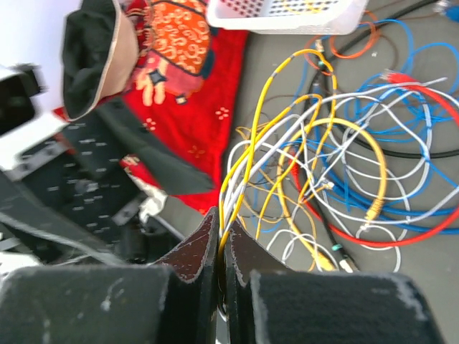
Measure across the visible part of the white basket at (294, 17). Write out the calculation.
Physical size ≈ 24.0 cm
Opposite edges: (207, 17), (361, 17)
Apparent size = 361 − 207 = 154 px
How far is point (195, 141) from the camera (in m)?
0.529
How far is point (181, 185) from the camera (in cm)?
24.0
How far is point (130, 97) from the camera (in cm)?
51.9
